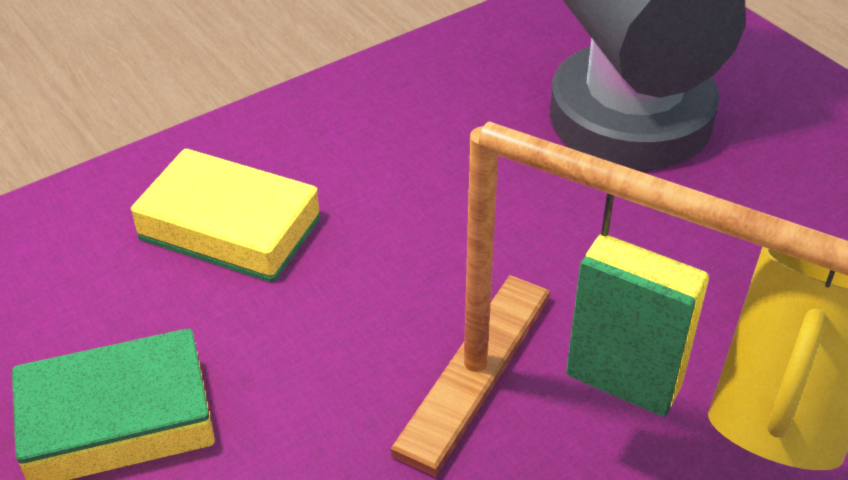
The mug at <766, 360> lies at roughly 55.1 cm from the camera.
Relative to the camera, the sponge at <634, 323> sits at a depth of 57.5 cm.
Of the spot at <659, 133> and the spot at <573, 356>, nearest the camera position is the spot at <573, 356>.
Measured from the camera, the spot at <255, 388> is 70.8 cm away.
